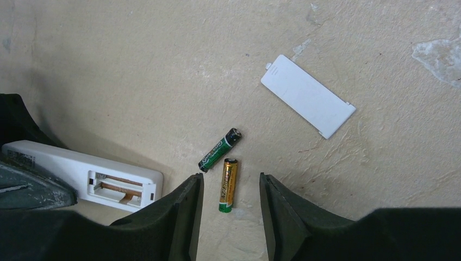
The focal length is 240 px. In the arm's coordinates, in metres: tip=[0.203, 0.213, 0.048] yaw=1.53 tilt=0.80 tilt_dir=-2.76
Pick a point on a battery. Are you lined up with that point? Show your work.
Battery: pixel (232, 137)
Spot straight below the gripper: (250, 163)
Gap right in the image ≈ -0.011 m
Gap up in the image ≈ 0.022 m
Image right, in the arm's axes = (cos(yaw), sin(yaw)) = (cos(1.53), sin(1.53)) = (0.041, 0.999)
Image up, in the arm's axes = (-sin(yaw), cos(yaw)) = (-0.999, 0.041)
Move = gap right × image right + gap up × image up = -0.011 × (0.041, 0.999) + 0.022 × (-0.999, 0.041) = (-0.022, -0.010) m
Goal = tip + move = (0.203, 0.213) + (-0.022, -0.010) = (0.181, 0.203) m
Distance to move = √((-0.022)² + (-0.010)²) = 0.024 m
Lined up (within 0.02 m)? 0.024 ≥ 0.02, so no
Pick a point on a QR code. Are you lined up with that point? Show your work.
QR code: pixel (26, 160)
Spot straight below the gripper: (250, 163)
Gap right in the image ≈ -0.199 m
Gap up in the image ≈ -0.003 m
Image right, in the arm's axes = (cos(yaw), sin(yaw)) = (cos(1.53), sin(1.53)) = (0.041, 0.999)
Image up, in the arm's axes = (-sin(yaw), cos(yaw)) = (-0.999, 0.041)
Move = gap right × image right + gap up × image up = -0.199 × (0.041, 0.999) + (-0.003) × (-0.999, 0.041) = (-0.005, -0.199) m
Goal = tip + move = (0.203, 0.213) + (-0.005, -0.199) = (0.198, 0.014) m
Distance to move = √((-0.005)² + (-0.199)²) = 0.199 m
Lined up (within 0.02 m)? 0.199 ≥ 0.02, so no
